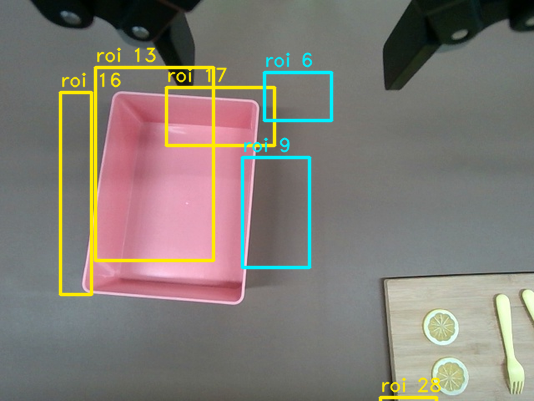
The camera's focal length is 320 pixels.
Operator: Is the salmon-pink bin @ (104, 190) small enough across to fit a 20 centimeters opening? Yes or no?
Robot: No
